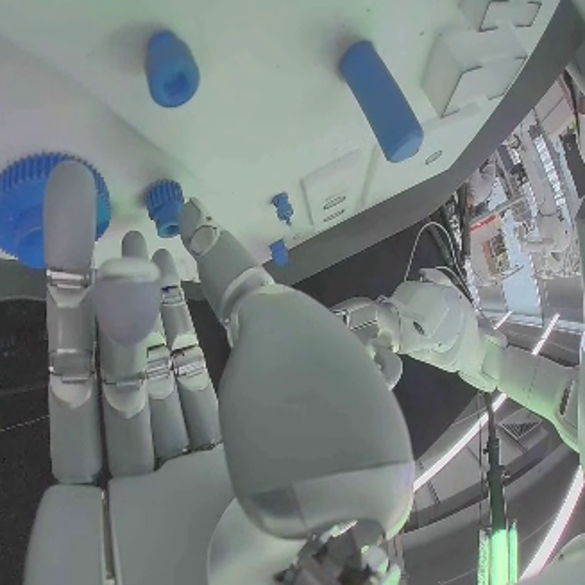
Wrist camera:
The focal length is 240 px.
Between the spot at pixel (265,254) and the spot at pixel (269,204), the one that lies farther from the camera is the spot at pixel (265,254).
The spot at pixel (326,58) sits 3.2 inches from the camera.
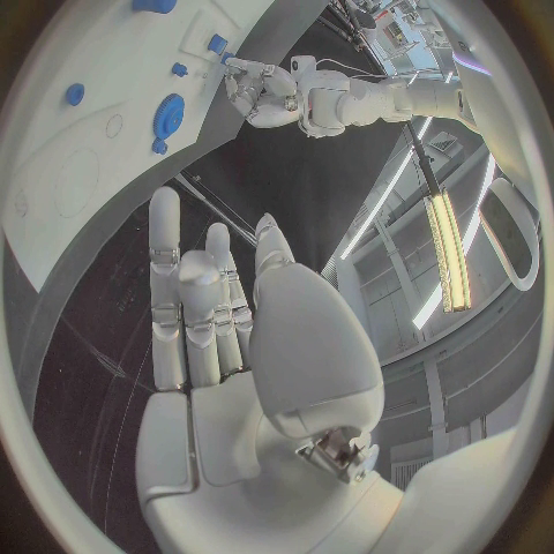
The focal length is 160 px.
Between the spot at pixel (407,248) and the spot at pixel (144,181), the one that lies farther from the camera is the spot at pixel (407,248).
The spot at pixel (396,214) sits 94.8 inches from the camera.
